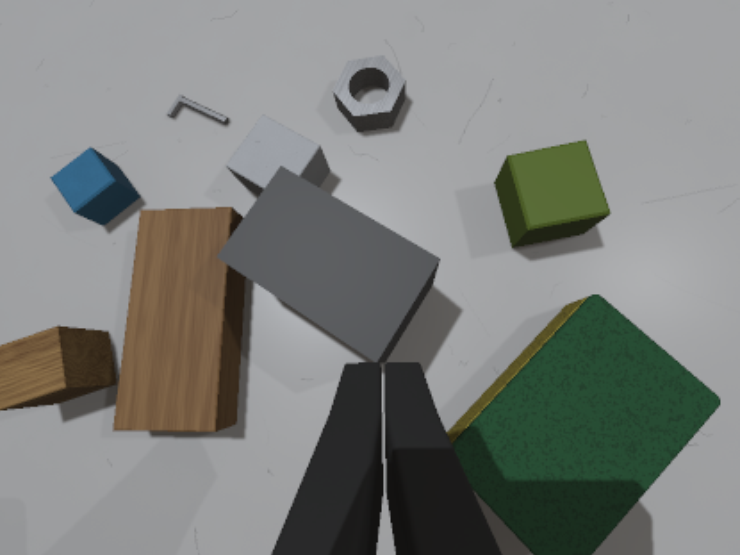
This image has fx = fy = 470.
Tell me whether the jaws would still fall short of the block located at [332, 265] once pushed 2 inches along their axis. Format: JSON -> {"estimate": true}
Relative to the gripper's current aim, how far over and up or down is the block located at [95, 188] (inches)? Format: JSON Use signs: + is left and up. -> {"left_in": 6.5, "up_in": 0.5}
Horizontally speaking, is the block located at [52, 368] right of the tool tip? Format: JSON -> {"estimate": false}
